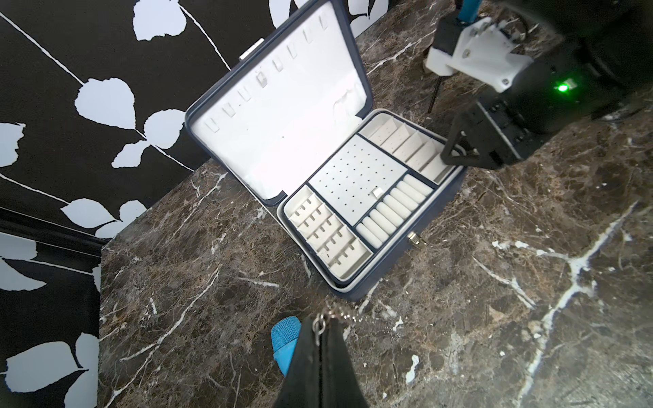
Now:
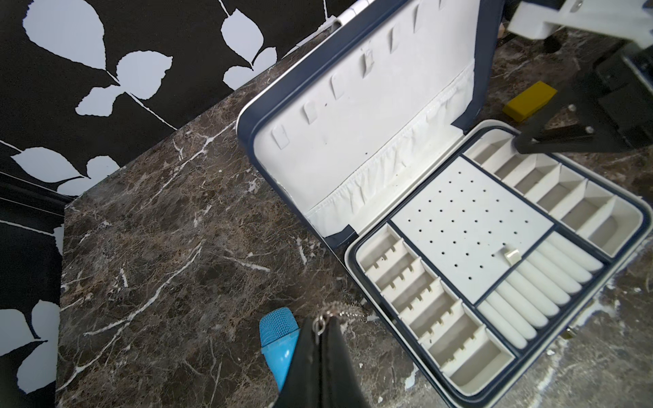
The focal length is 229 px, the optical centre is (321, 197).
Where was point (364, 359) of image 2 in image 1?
[367, 359]
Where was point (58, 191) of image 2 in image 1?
[96, 235]
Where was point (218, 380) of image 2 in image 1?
[239, 391]
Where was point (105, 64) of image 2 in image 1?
[135, 125]
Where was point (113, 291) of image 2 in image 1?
[144, 319]
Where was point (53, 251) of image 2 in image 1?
[92, 288]
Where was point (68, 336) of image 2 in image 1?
[107, 363]
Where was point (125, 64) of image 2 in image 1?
[150, 122]
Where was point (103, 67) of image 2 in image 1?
[133, 127]
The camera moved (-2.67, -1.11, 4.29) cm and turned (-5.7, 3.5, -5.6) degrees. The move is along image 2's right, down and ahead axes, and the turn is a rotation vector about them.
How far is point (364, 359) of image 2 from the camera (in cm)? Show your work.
Match in image 1: (367, 359)
Lens distortion: small, but non-square pixels can throw off triangulation
Estimated depth ≈ 26.3 cm
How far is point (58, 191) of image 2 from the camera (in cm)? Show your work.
Match in image 1: (96, 235)
Lens distortion: small
Without the rotation = (96, 235) rotated by (5.7, -3.5, 5.6) degrees = (67, 190)
Parallax in x = 67 - 58 = 9 px, too small to triangulate
Estimated depth ≈ 50.4 cm
